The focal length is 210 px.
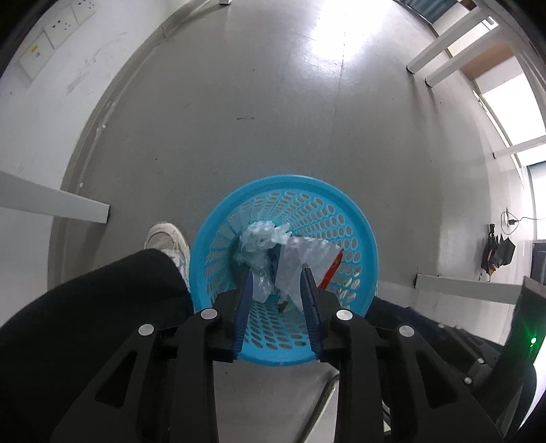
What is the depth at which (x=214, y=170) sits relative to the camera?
0.503 meters

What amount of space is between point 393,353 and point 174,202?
52.0 cm

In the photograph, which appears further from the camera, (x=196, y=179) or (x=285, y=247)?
(x=196, y=179)

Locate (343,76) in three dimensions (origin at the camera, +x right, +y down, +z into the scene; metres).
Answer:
(0.259, -0.573, 0.623)

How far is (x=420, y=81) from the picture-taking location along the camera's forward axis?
75.1 cm

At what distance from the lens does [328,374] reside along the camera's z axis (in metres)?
0.523

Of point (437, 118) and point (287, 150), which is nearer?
point (287, 150)

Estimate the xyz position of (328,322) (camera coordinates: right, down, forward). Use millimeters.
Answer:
(22, 41, 81)

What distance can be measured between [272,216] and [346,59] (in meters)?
0.771

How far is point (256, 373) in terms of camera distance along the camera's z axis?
481mm

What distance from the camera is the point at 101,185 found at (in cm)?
42.9

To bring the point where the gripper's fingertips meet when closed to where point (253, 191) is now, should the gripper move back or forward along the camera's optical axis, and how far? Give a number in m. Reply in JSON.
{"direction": "forward", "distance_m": 0.142}

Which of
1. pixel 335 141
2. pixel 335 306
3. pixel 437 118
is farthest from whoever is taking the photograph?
pixel 437 118

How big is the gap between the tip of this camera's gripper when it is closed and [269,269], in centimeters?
32.8

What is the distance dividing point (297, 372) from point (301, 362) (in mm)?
340

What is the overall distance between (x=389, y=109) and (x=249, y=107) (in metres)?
0.557

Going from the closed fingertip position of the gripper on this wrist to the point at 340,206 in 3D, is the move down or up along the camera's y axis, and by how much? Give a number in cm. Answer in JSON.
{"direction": "up", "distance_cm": 6.3}

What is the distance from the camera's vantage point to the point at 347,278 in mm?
341

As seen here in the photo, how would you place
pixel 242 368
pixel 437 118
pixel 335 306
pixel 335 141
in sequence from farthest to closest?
pixel 437 118
pixel 335 141
pixel 242 368
pixel 335 306

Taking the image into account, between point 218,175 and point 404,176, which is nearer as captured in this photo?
point 218,175

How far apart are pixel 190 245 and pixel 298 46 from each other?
2.683ft

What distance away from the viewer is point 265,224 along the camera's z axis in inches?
17.71

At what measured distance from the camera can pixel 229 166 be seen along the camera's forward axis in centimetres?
51.1

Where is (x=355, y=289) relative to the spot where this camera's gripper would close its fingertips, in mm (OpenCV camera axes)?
(130, 69, 182)

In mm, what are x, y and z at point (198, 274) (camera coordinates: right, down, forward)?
(-97, 62, 246)

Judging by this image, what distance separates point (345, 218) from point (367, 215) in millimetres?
325

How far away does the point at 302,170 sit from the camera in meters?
0.553
